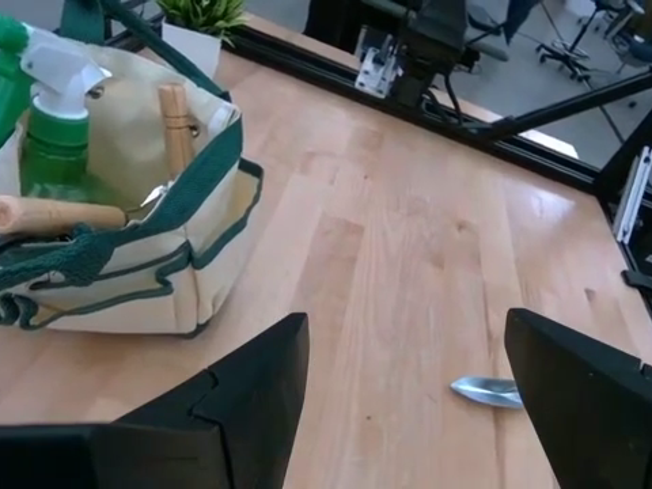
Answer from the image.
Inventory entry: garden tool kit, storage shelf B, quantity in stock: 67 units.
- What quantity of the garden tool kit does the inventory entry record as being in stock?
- The inventory entry records 67 units in stock.
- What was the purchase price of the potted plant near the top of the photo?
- The photo cannot show that.
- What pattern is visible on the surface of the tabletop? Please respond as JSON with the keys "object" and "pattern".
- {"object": "tabletop", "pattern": "wood grain"}
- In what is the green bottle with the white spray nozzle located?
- Inside the fabric bag.
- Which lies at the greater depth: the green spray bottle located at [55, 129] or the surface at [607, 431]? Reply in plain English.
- The green spray bottle located at [55, 129].
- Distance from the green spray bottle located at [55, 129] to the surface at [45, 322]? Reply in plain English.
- Around 4.4 in.
